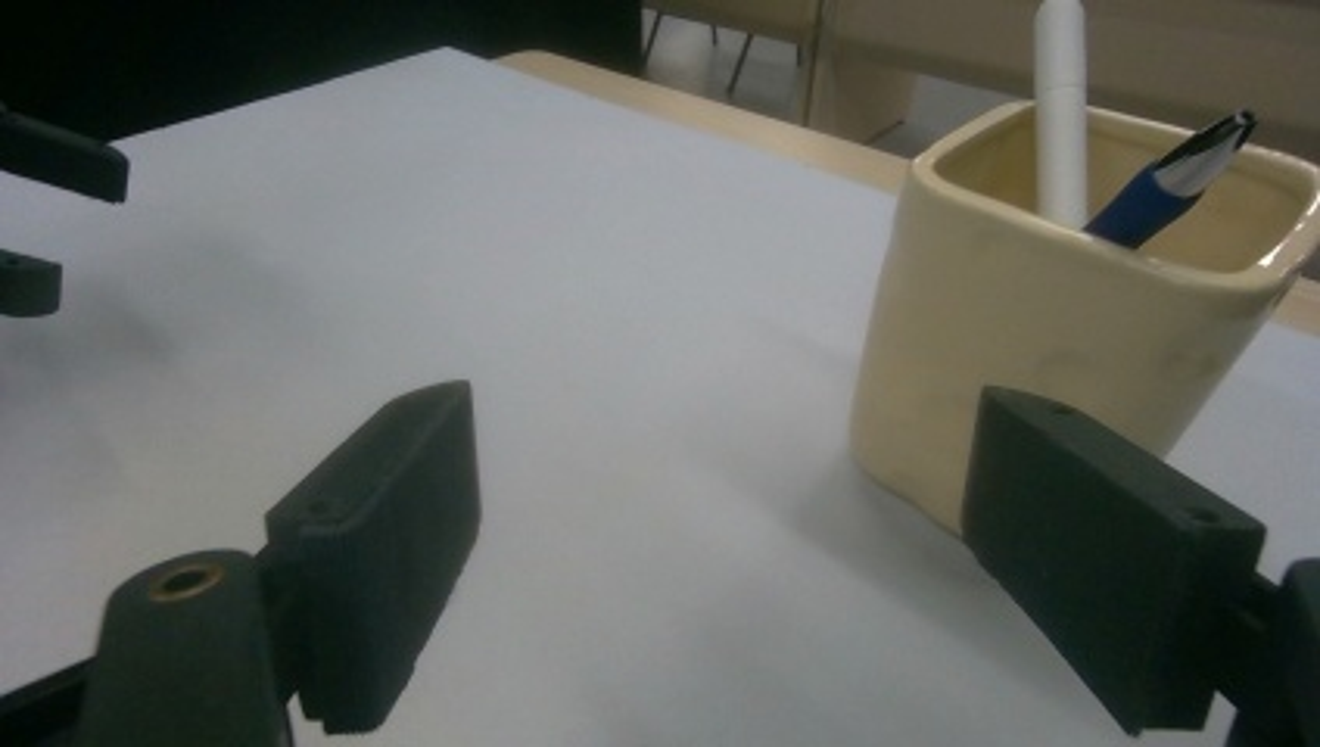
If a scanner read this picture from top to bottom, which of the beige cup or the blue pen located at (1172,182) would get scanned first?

The blue pen

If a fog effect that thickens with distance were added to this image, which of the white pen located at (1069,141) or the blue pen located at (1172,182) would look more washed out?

The white pen

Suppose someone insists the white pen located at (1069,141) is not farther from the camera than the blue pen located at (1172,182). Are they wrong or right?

Wrong

